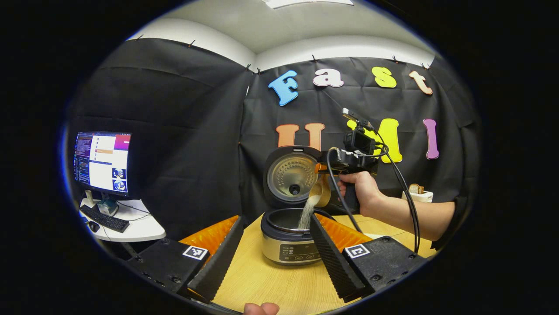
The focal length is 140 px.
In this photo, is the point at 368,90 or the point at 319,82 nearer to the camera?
the point at 368,90

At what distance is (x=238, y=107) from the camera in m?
0.977

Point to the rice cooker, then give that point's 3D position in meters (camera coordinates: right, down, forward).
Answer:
(288, 245), at (0.020, 0.217, 0.253)

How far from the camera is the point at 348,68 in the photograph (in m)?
0.721

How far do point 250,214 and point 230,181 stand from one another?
0.978 feet

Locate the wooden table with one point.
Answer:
(266, 284)

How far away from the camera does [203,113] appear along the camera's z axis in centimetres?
75.9

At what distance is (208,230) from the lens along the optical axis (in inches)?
3.93

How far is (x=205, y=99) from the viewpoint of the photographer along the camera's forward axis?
755mm

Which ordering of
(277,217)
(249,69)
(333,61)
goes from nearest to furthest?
1. (277,217)
2. (333,61)
3. (249,69)

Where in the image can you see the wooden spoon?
(319,191)

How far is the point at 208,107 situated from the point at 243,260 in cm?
95.7

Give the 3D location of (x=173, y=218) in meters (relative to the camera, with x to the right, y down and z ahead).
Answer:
(-0.630, 0.403, 0.569)

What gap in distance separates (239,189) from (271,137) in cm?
45.7

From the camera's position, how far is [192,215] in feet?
2.190

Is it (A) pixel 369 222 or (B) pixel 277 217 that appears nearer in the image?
(B) pixel 277 217

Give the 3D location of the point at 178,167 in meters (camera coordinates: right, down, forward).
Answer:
(-0.586, 0.053, 0.648)

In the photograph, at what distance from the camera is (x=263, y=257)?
0.317 metres

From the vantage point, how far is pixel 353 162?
22.8 centimetres

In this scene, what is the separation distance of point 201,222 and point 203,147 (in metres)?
0.546
